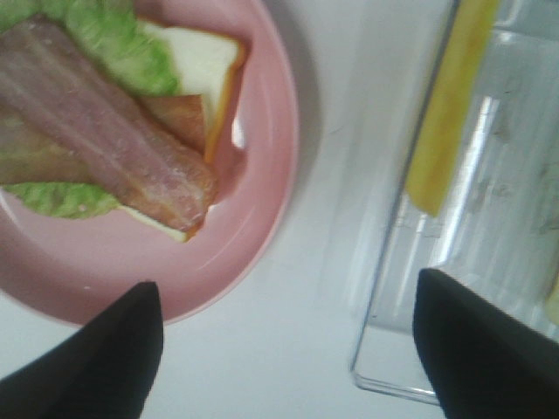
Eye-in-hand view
Check: the plate at (65, 266) lies to the left of the end effector? Answer yes or no.
yes
What is the remaining forward travel for the fingers to reach the plate at (65, 266)?
Estimated 0.133 meters.
